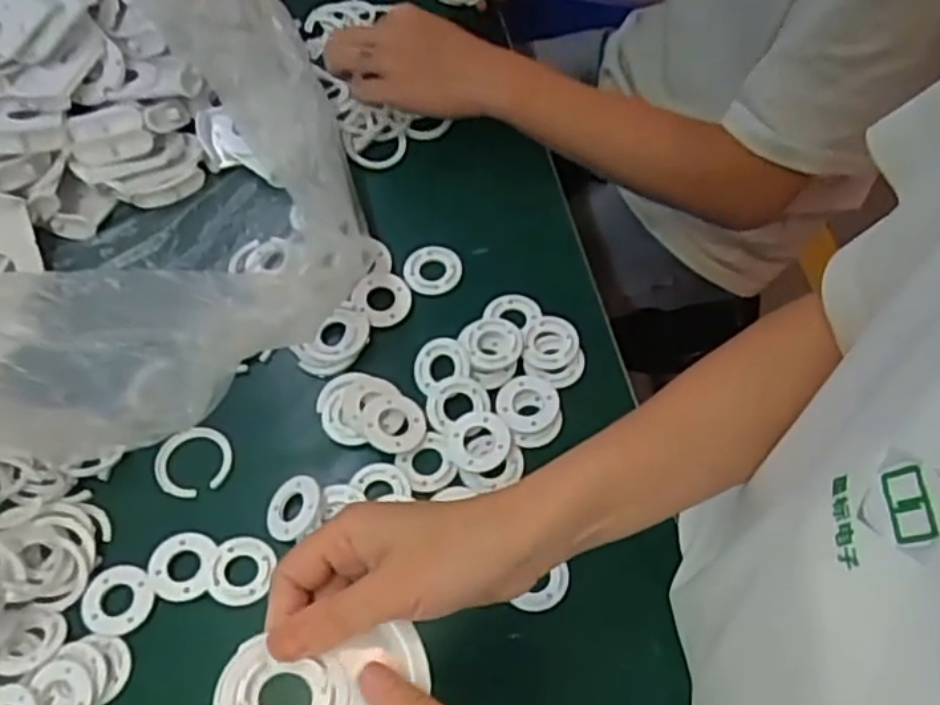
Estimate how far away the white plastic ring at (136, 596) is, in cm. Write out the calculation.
Edges: (81, 600), (154, 600)
Actual size ≈ 4.8 cm
Apparent size = 154 - 81 = 73 px
Focal length ≈ 780 px
Distance = focal length * actual size / apparent size = 780 * 4.8 / 73 = 51.3 cm
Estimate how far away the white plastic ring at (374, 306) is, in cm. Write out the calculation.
Edges: (351, 300), (412, 300)
Actual size ≈ 4.7 cm
Apparent size = 412 - 351 = 61 px
Distance = focal length * actual size / apparent size = 780 * 4.7 / 61 = 60.1 cm
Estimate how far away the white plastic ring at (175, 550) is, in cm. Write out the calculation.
Edges: (147, 567), (212, 567)
Actual size ≈ 4.3 cm
Apparent size = 212 - 147 = 65 px
Distance = focal length * actual size / apparent size = 780 * 4.3 / 65 = 51.6 cm
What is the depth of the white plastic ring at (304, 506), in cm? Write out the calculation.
Edges: (295, 476), (295, 541)
Actual size ≈ 4.4 cm
Apparent size = 541 - 476 = 65 px
Distance = focal length * actual size / apparent size = 780 * 4.4 / 65 = 52.8 cm
